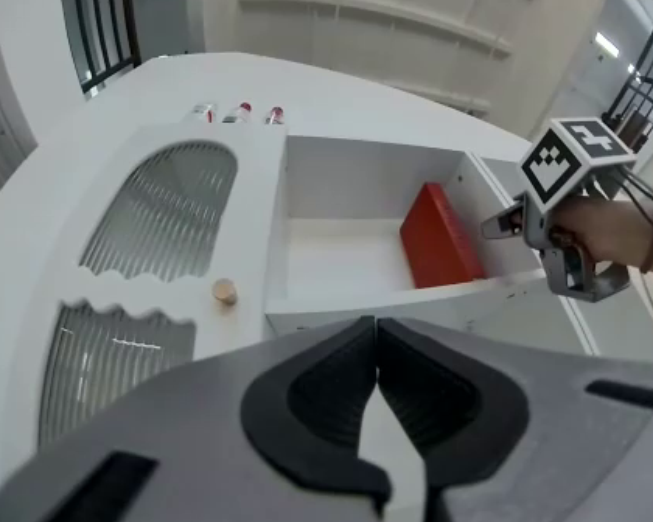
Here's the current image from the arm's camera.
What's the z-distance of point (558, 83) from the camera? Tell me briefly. I'd estimate 2.20 meters.
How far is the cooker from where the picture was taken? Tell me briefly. This image doesn't seem to have a cooker in it.
